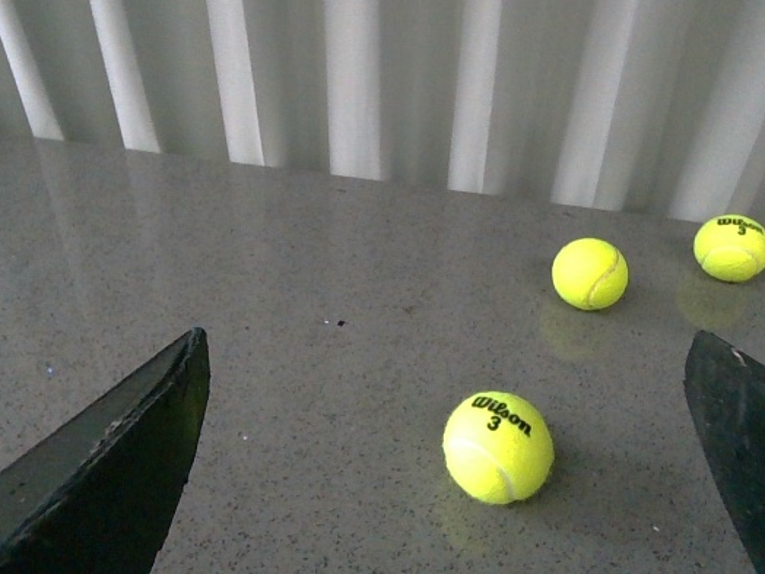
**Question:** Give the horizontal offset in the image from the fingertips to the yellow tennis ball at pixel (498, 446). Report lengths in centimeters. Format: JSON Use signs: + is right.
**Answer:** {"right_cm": 6}

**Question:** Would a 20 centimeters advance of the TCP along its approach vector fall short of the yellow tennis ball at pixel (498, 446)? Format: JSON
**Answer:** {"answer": false}

